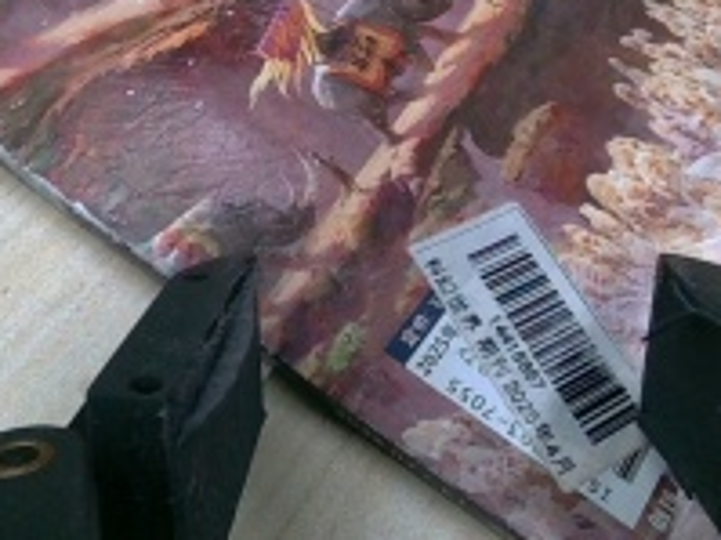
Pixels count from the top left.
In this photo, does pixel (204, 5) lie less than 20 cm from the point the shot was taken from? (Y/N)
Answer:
Y
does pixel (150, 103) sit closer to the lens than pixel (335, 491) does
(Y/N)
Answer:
N
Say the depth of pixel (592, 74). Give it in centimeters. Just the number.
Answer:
13.9
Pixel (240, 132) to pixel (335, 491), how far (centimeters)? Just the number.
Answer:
5.9
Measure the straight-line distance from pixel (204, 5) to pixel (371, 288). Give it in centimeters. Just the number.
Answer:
5.8
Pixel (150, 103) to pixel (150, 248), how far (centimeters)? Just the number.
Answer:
2.6
